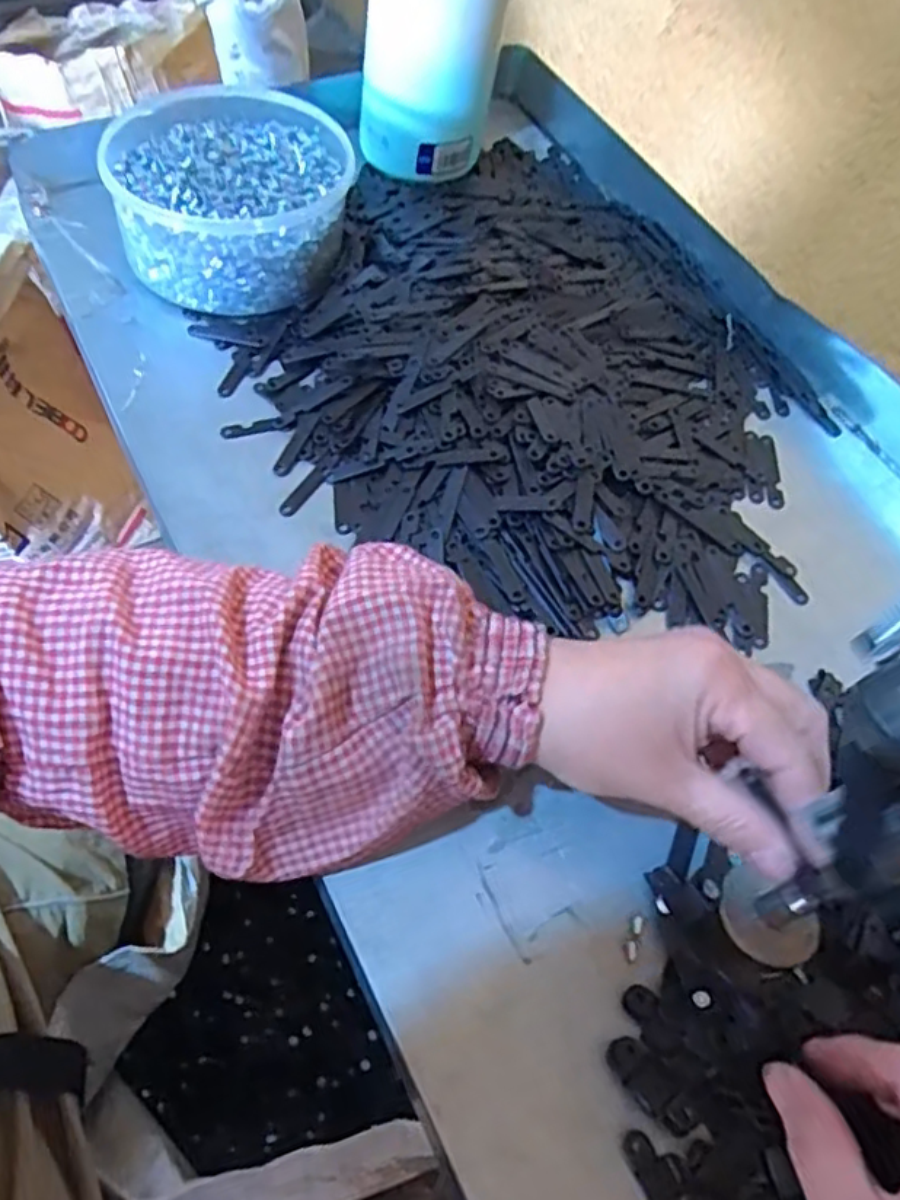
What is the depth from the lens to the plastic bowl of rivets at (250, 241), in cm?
52.4
